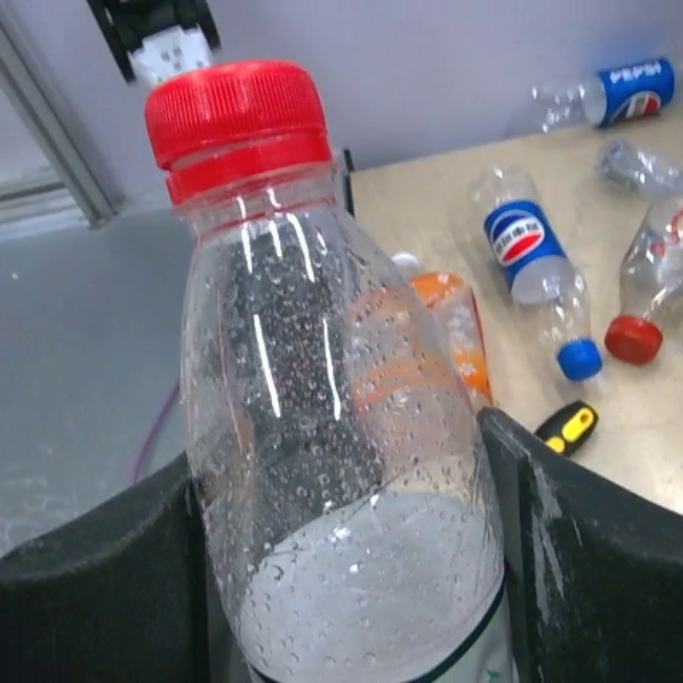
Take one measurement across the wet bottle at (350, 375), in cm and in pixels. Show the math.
Real size ≈ 5.2 cm
Endpoints: (187, 410), (449, 354)
Apparent size = √((449 − 187)² + (410 − 354)²) = 268 px
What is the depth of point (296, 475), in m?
0.106
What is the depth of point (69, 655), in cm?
6.5
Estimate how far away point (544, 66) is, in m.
0.633
